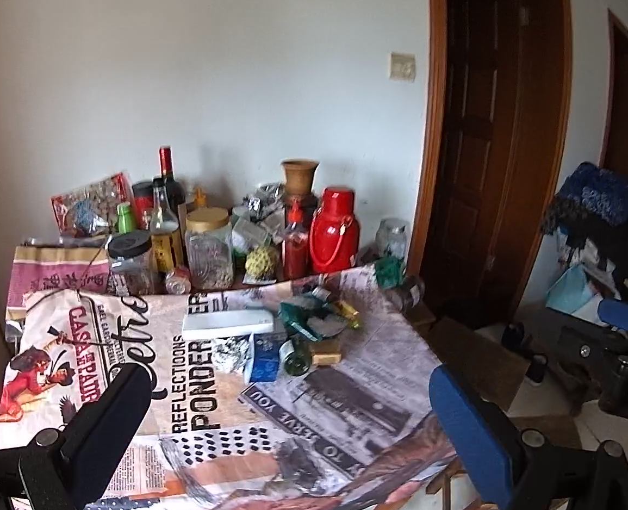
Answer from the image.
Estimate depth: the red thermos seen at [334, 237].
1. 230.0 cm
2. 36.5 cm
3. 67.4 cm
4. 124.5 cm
3. 67.4 cm
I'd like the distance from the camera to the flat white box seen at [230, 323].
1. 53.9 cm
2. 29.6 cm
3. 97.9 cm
1. 53.9 cm
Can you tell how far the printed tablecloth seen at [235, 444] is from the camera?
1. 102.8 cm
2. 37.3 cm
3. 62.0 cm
2. 37.3 cm
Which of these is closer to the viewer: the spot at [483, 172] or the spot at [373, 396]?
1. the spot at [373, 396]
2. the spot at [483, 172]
1. the spot at [373, 396]
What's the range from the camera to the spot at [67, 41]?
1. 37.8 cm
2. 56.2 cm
2. 56.2 cm
